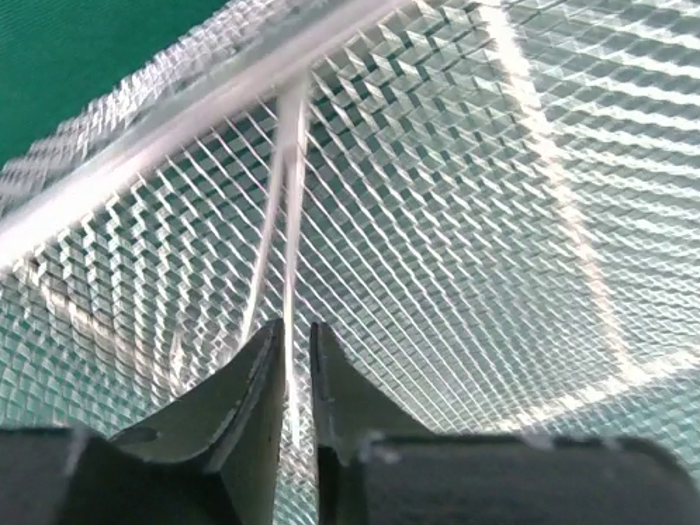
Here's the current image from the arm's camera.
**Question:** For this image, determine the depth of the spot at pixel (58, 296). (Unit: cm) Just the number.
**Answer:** 17.4

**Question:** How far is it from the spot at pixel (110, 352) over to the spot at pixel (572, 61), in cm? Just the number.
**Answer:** 17.7

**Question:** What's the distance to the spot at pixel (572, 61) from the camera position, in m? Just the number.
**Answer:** 0.153

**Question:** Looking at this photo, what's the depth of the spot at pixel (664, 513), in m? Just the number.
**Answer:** 0.031

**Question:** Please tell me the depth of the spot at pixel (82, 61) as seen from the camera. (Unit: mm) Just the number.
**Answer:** 134

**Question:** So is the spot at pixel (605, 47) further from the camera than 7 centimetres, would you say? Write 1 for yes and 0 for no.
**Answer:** 1

